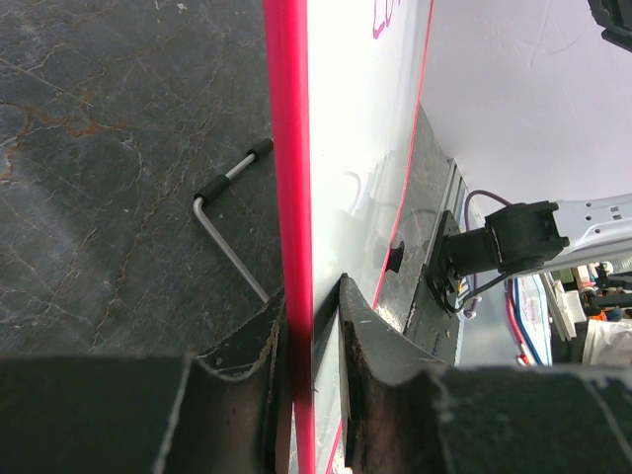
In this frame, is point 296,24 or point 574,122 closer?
point 296,24

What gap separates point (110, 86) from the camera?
0.690ft

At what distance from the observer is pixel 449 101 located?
0.746 meters

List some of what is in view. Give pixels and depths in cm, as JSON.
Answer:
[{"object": "metal hex key", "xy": [229, 253], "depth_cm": 24.5}]

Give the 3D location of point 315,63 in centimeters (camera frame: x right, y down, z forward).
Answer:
(-0.1, -3.4, 7.5)

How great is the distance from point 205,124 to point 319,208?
19.2cm

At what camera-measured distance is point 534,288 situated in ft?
3.393

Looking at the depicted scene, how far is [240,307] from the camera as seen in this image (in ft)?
0.792

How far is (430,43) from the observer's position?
0.702 metres

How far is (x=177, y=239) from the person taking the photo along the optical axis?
0.218m

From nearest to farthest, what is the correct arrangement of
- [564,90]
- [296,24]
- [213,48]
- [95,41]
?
[296,24] → [95,41] → [213,48] → [564,90]

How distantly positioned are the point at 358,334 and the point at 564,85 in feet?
2.520

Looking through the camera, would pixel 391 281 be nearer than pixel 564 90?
Yes

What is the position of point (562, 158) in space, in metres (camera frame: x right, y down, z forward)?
(0.466, -0.154, 0.744)

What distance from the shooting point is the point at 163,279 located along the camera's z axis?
0.204 meters

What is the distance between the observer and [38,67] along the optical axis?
0.598ft

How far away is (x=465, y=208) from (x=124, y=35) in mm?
670

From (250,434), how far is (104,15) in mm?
252
